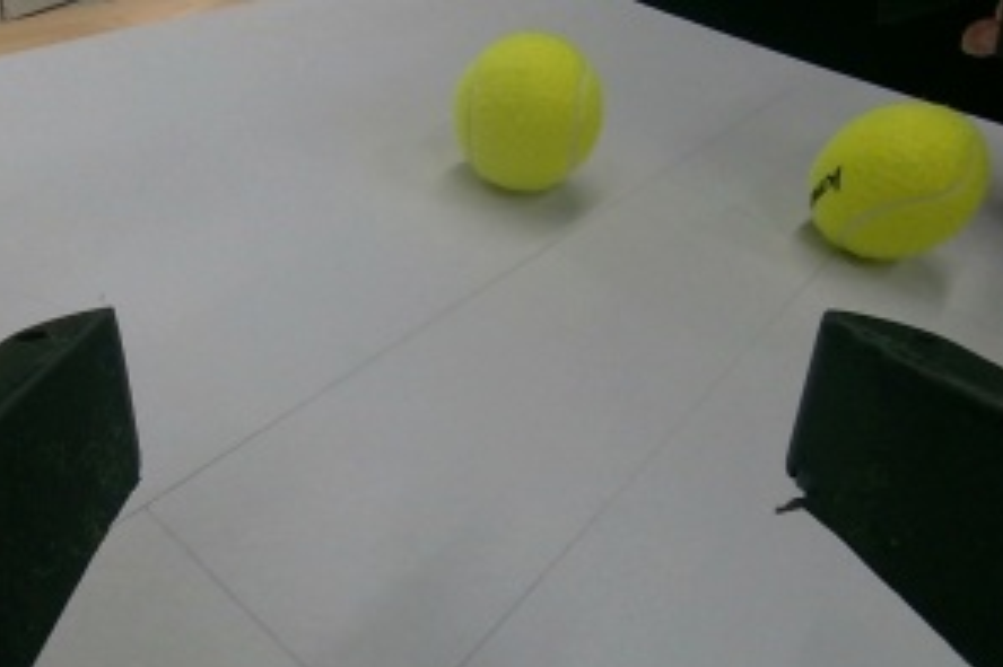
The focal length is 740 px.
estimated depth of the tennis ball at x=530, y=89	29.9cm
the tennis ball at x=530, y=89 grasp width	6.3cm
